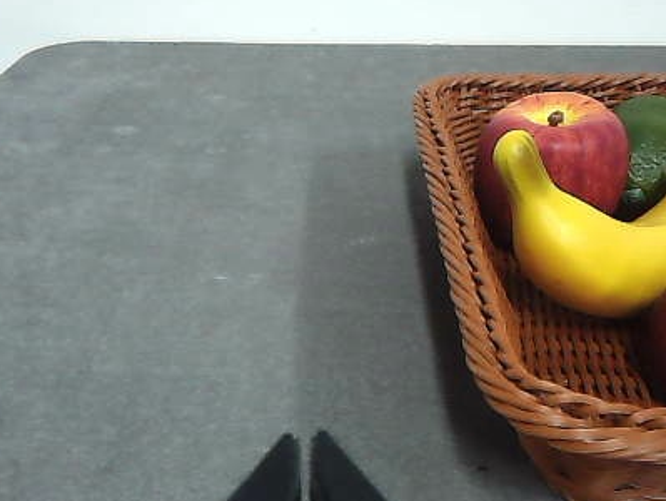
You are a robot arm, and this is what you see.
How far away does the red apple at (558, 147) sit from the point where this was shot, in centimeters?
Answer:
Roughly 33.7 centimeters from the viewpoint.
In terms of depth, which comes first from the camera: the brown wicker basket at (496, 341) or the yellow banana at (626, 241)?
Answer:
I'd say the brown wicker basket.
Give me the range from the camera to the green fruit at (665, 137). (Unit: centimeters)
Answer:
The depth is 37.9 centimeters.
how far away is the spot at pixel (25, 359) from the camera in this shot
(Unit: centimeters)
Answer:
I'd estimate 31.5 centimeters.
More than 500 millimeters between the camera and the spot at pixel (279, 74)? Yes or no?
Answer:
yes
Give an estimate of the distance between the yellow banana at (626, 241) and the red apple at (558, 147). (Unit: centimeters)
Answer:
Close to 5.7 centimeters.
